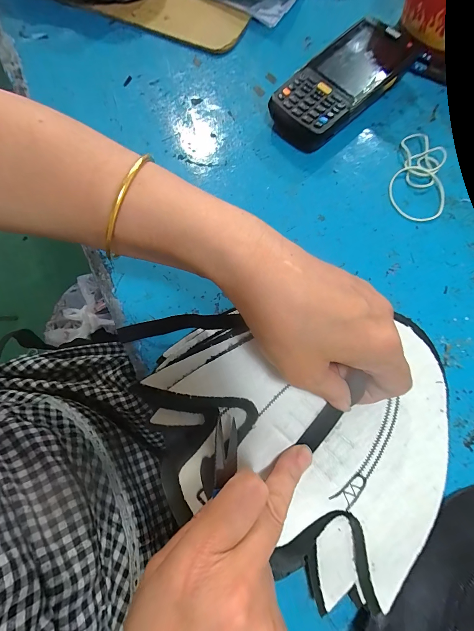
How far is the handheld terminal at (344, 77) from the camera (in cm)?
30.0
